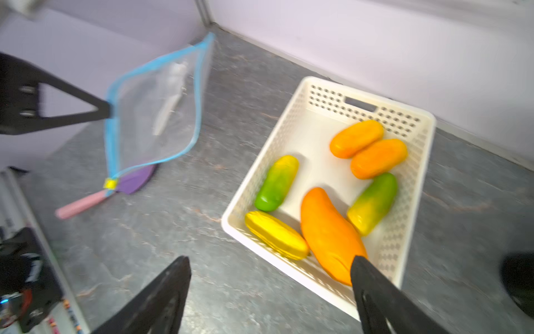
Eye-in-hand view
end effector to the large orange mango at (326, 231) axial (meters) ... 0.158
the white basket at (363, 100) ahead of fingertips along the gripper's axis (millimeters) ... 329
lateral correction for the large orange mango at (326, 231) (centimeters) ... right 9.0
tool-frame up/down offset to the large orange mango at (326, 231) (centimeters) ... down 13.6
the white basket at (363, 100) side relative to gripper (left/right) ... right
